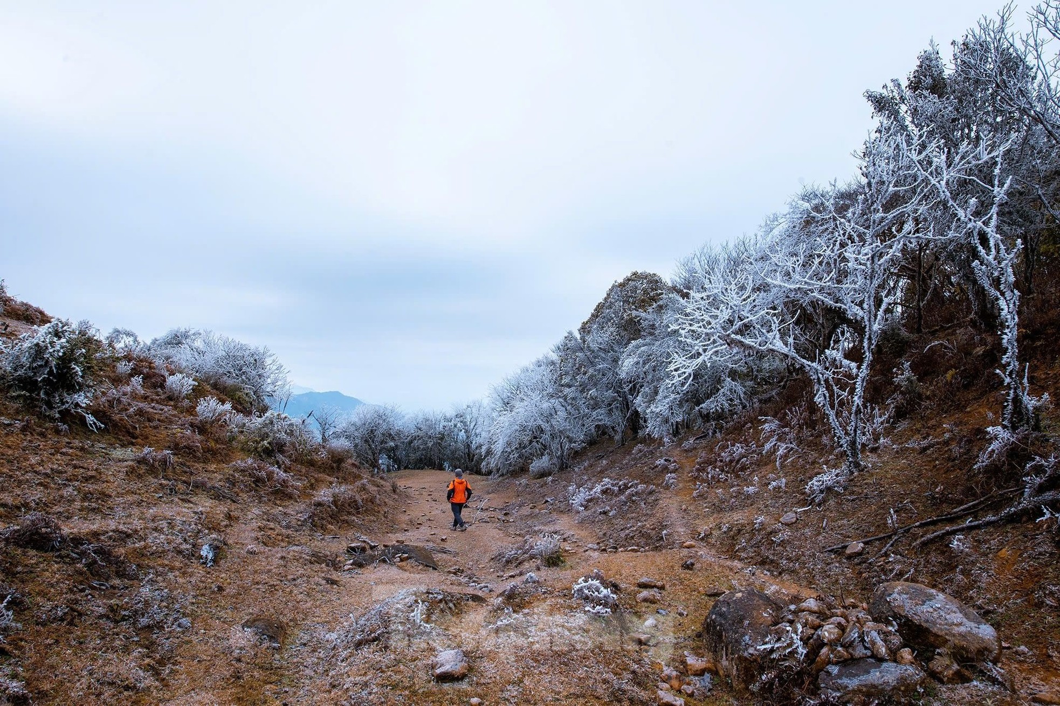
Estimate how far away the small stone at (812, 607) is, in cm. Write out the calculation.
Edge pixels: (797, 606), (828, 610)
Real size ≈ 26.0 cm
Apparent size = sqrt((828 - 797)^2 + (610 - 606)^2) = 31 px
Focal length ≈ 480 px
Distance = focal length * real size / apparent size = 480 * 26.0 / 31 = 402.6 cm
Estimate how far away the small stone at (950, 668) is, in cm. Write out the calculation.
Edge pixels: (937, 649), (970, 680)
Real size ≈ 30.3 cm
Apparent size = sqrt((970 - 937)^2 + (680 - 649)^2) = 45 px
Distance = focal length * real size / apparent size = 480 * 30.3 / 45 = 323.2 cm
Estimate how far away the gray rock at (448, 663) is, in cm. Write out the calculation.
Edge pixels: (433, 665), (468, 665)
Real size ≈ 28.9 cm
Apparent size = 468 - 433 = 35 px
Distance = focal length * real size / apparent size = 480 * 28.9 / 35 = 396.3 cm
